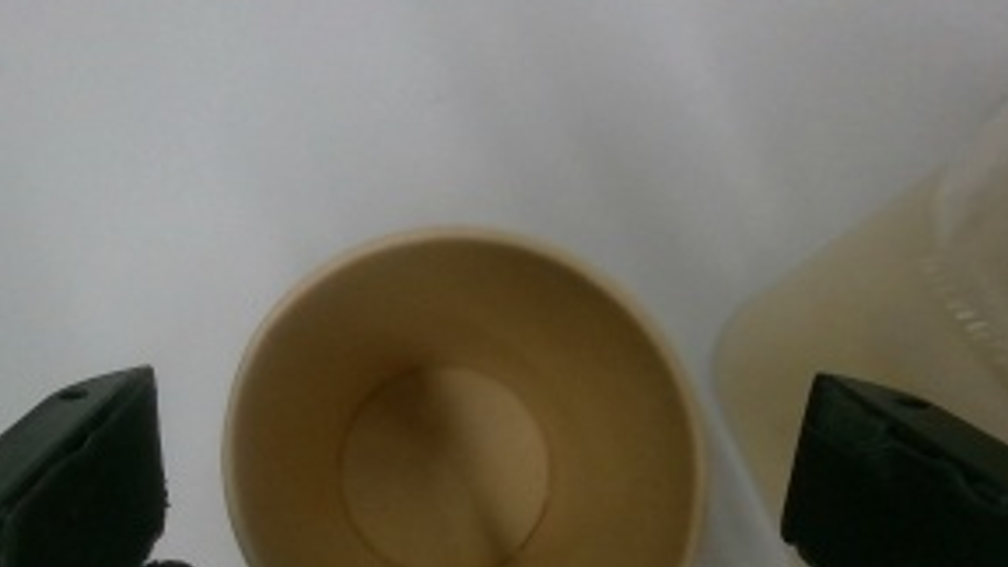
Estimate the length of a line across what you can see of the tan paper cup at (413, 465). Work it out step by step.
Real size ≈ 7.2 cm
Endpoints: (225, 465), (701, 465)
Size in the image = 701 - 225 = 476 px
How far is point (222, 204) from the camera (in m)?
0.208
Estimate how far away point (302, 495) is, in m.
0.155
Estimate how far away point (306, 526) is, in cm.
14.8
